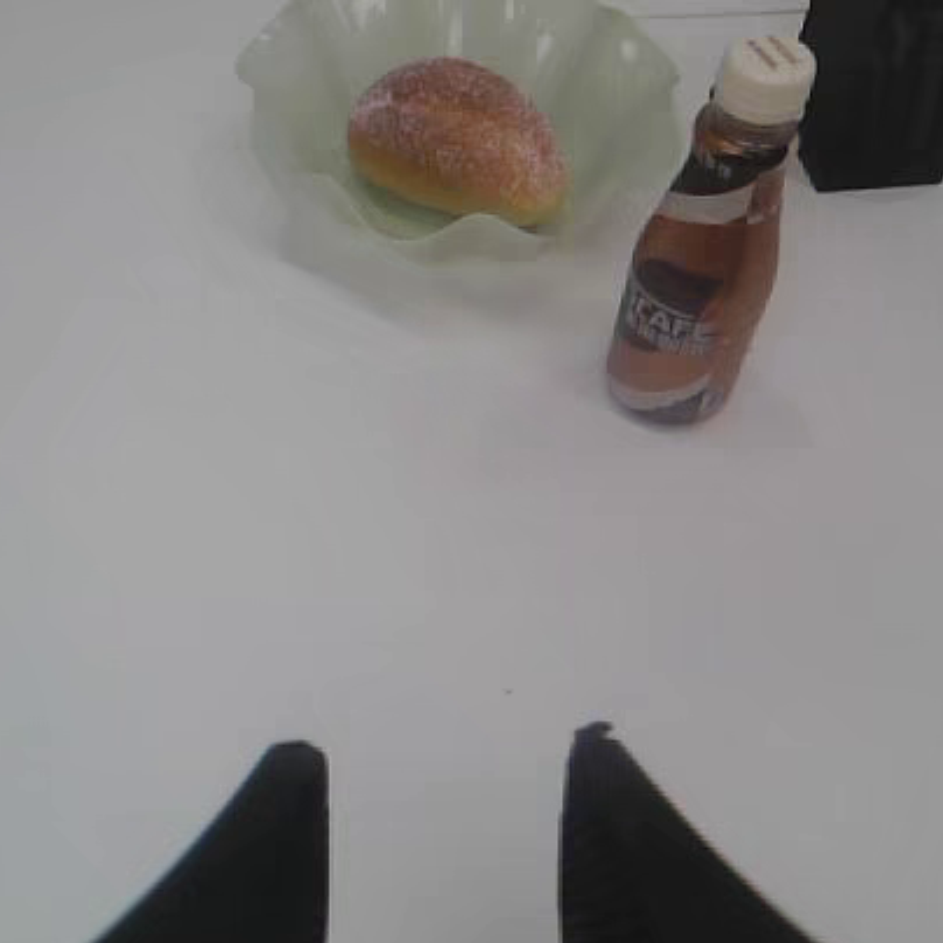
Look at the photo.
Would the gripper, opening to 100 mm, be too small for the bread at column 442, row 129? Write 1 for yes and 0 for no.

0

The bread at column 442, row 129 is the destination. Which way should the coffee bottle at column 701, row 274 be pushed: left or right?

left

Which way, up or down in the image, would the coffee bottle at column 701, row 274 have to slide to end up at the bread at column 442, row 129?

up

